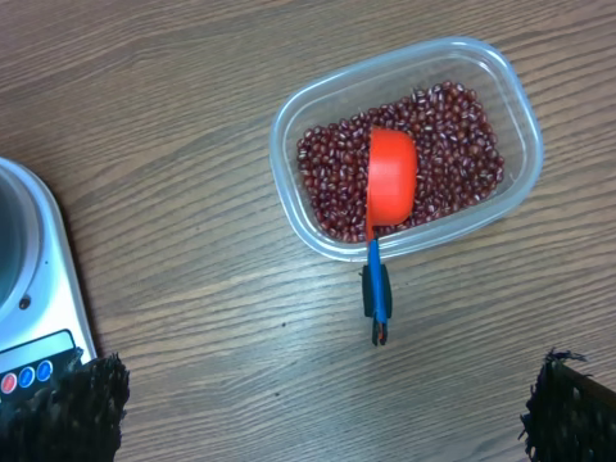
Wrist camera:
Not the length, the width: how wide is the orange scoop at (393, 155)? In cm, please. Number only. 2.9
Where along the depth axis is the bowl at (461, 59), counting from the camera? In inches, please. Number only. 10.4
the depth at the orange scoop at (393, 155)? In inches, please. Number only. 9.9
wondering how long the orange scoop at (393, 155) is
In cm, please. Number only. 5.8
